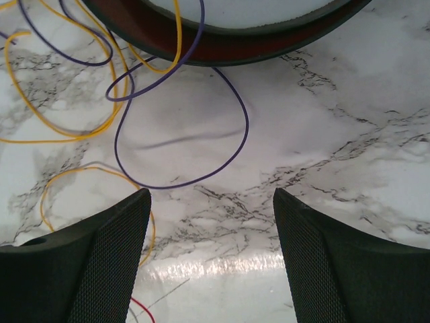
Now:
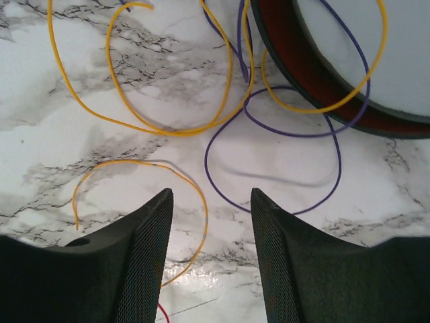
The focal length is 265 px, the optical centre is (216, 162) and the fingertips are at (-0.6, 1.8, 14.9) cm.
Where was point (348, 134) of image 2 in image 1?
[247, 73]
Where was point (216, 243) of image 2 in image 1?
[166, 225]
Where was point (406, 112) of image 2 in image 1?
[270, 23]
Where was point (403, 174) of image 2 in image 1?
[330, 94]
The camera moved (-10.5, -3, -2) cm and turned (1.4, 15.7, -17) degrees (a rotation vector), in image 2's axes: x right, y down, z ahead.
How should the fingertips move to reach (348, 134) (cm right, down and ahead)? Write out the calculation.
In image 1: (247, 73)
Lens distortion: small
Without the rotation = (247, 73) rotated by (-1.4, -15.7, 17) degrees = (199, 83)
Disparity in x = 199 - 348 = -149 px
Pixels from centre = 199 - 216 = -17 px
Depth = (focal length * move right - pixels from centre * move ahead) / disparity = (265 * (-10.5) - (-17) * (-2)) / (-149) = (-2782.5 - 34) / (-149) = -2816.5 / (-149) = 18.9 cm
Right of the camera = (x - centre x) * depth / focal length = (348 - 216) * 18.9 / 265 = 9.4 cm
Down from the camera = (y - centre y) * depth / focal length = (134 - 162) * 18.9 / 265 = -2.0 cm
From the fingertips = (right, down, depth) - fingertips = (9.4, -2.0, 18.9) - (-0.6, 1.8, 14.9) = (10.0, -3.8, 4.0) cm
Between the fingers? no
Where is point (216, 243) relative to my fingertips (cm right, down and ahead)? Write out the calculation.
In image 1: (166, 225)
Lens distortion: small
Without the rotation = (166, 225) rotated by (-1.4, -15.7, 17) degrees = (65, 208)
Disparity in x = 65 - 216 = -151 px
Pixels from centre = 65 - 216 = -151 px
Depth = (focal length * move right - pixels from centre * move ahead) / disparity = (265 * (-10.5) - (-151) * (-2)) / (-151) = (-2782.5 - 302) / (-151) = -3084.5 / (-151) = 20.4 cm
Right of the camera = (x - centre x) * depth / focal length = (216 - 216) * 20.4 / 265 = 0.0 cm
Down from the camera = (y - centre y) * depth / focal length = (243 - 162) * 20.4 / 265 = 6.2 cm
From the fingertips = (right, down, depth) - fingertips = (0.0, 6.2, 20.4) - (-0.6, 1.8, 14.9) = (0.6, 4.4, 5.5) cm
Between the fingers? no
